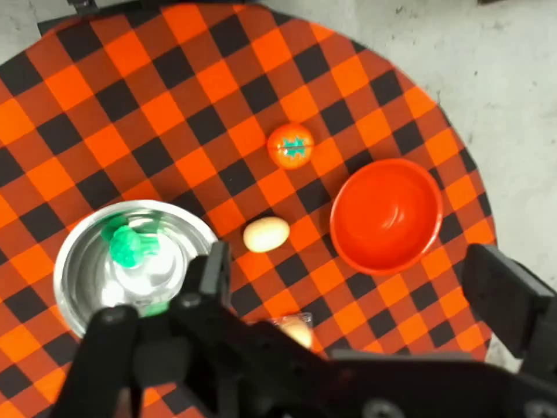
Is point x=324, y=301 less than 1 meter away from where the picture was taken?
Yep
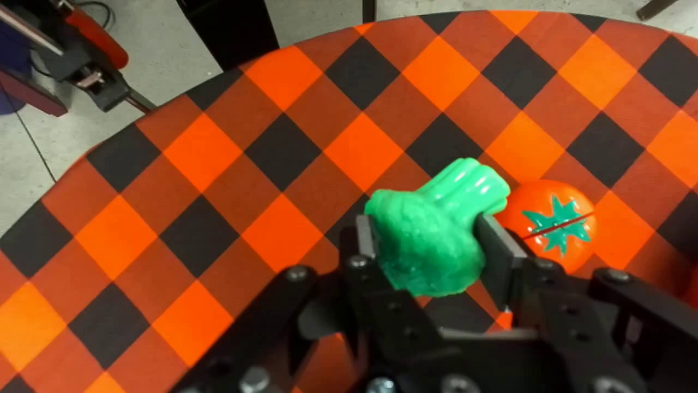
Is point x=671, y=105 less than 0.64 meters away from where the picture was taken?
Yep
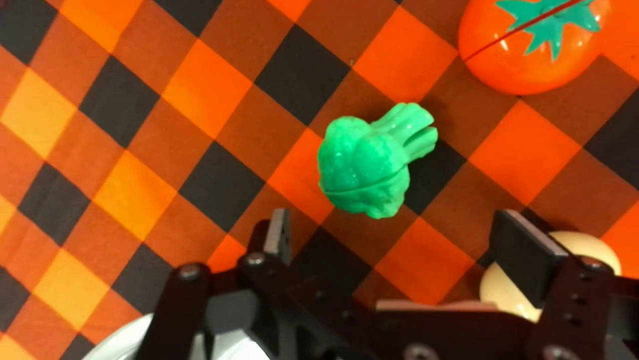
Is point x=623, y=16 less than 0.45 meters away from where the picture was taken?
Yep
